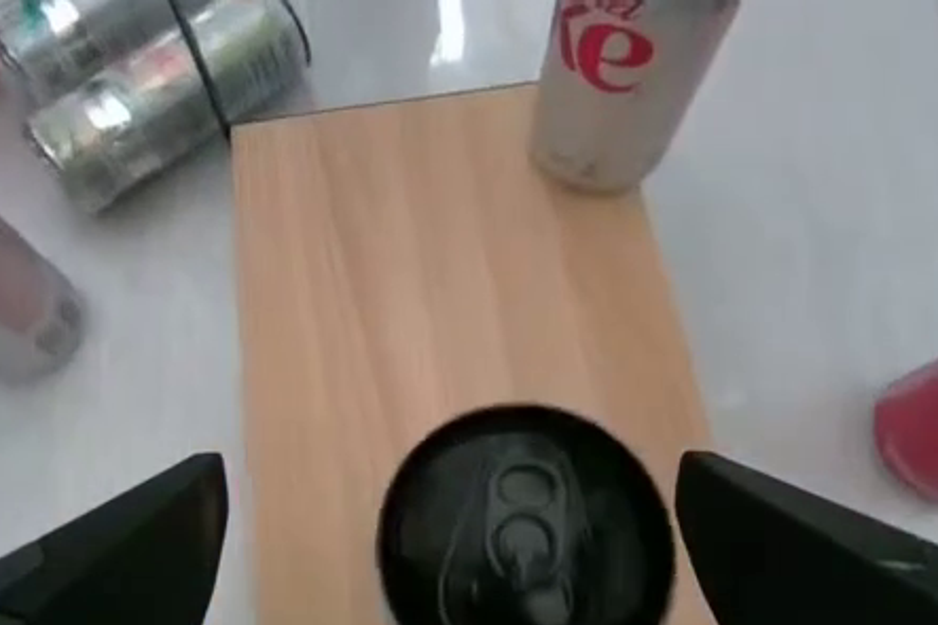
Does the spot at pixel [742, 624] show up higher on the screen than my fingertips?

No.

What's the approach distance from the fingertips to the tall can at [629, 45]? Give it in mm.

Around 172 mm.

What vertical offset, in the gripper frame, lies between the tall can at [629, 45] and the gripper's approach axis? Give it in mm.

82 mm up.

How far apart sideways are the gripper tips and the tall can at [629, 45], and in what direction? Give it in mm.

74 mm right.

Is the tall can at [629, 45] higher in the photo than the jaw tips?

Yes.

